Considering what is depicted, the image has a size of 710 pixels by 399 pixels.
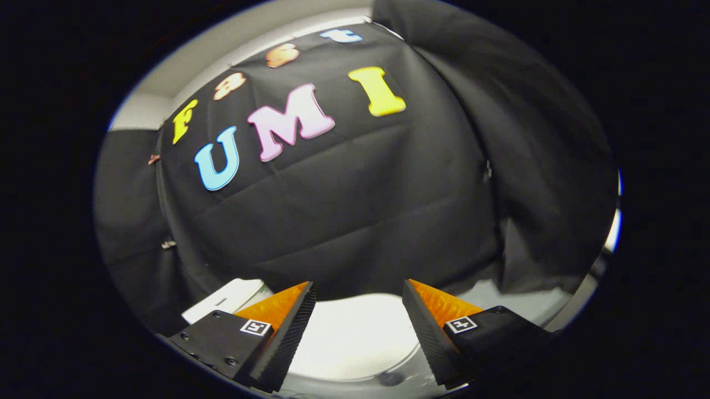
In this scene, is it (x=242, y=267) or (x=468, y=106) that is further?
(x=242, y=267)

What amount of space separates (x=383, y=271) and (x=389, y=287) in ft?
0.347

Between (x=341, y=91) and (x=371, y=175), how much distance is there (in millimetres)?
462

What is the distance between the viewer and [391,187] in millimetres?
704

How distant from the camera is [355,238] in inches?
28.89

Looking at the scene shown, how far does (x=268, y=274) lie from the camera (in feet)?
2.512

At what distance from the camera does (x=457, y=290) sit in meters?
0.713

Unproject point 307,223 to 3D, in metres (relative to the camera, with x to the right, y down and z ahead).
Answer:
(-0.219, 0.080, 0.727)

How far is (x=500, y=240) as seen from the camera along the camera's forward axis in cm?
70.7

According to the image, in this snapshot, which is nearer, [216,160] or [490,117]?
[490,117]

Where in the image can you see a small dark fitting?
[391, 379]

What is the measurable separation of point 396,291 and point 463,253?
381mm

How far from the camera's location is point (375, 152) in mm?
685

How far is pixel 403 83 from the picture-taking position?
0.634 m

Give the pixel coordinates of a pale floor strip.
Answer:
(532, 305)

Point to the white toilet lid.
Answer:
[355, 338]

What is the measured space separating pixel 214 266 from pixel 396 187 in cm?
113.0

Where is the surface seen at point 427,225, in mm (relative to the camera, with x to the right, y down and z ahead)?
(282, 89, 722)

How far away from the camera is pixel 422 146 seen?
2.224 ft
